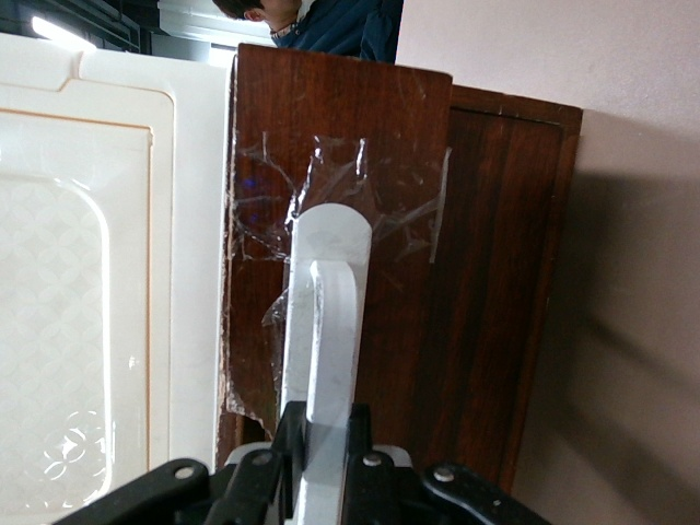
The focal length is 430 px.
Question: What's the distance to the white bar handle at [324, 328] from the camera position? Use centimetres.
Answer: 13.1 cm

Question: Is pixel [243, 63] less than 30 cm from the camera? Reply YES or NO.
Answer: YES

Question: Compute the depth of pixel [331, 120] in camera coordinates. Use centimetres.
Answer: 15.0 cm

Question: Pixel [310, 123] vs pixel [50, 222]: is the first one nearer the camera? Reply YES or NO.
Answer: YES

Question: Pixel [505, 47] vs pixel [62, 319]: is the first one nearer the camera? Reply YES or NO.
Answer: NO

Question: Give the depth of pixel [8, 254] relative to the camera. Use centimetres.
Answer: 22.8 cm

